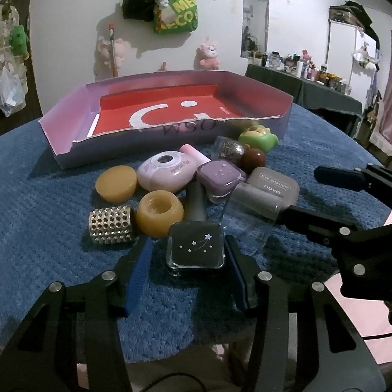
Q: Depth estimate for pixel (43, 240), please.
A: About 11 centimetres.
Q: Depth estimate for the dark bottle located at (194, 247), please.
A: About 10 centimetres.
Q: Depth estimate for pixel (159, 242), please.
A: About 13 centimetres.
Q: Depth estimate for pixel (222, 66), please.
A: About 133 centimetres.
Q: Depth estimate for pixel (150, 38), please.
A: About 99 centimetres.
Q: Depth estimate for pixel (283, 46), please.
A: About 127 centimetres.
